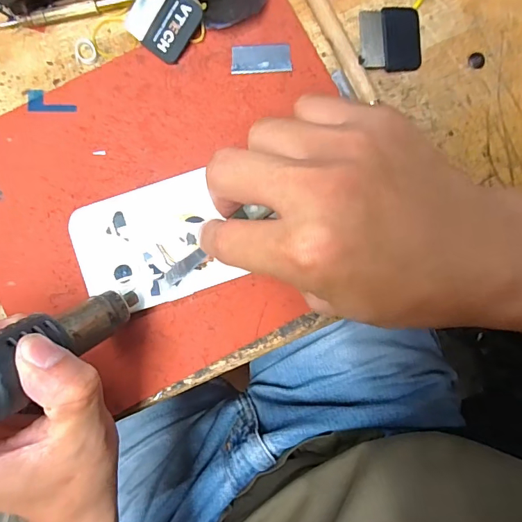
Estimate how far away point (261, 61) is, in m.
0.263
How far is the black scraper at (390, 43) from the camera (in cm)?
26.5
